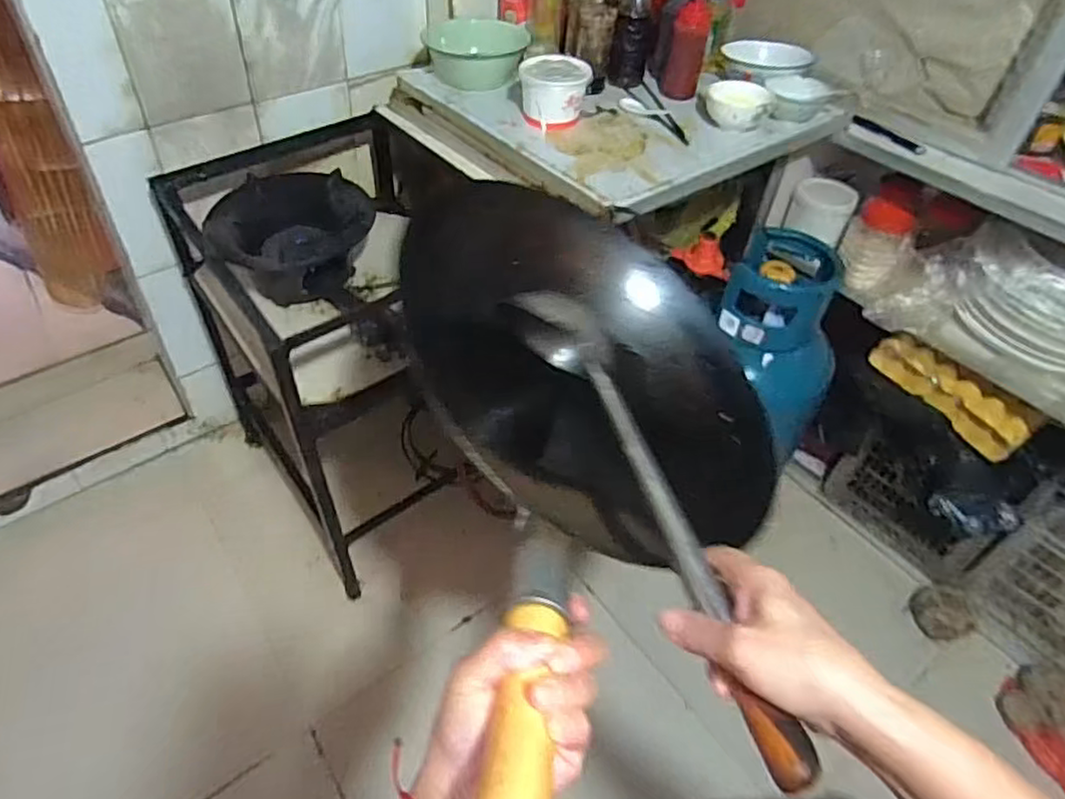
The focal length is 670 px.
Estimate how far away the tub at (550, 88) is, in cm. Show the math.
Opposite edges: (554, 54), (554, 131)
Real size ≈ 13.2 cm
Size in the image = 131 - 54 = 77 px
Depth = focal length · real size / size in the image = 670 · 13.2 / 77 = 114.9 cm
